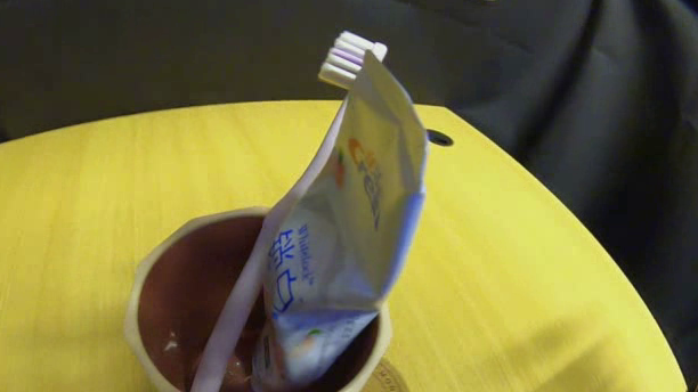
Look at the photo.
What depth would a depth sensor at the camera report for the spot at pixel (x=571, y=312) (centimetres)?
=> 31.1
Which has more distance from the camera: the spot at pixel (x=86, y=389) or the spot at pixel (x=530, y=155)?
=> spot at pixel (x=530, y=155)
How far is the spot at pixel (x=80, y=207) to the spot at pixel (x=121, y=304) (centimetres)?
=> 13.7
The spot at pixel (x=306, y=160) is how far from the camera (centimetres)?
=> 40.9
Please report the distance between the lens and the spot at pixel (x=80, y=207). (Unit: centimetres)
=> 27.5
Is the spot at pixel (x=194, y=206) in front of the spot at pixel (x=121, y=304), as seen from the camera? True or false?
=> false
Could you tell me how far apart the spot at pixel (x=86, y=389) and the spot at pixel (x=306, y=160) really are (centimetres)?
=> 33.3
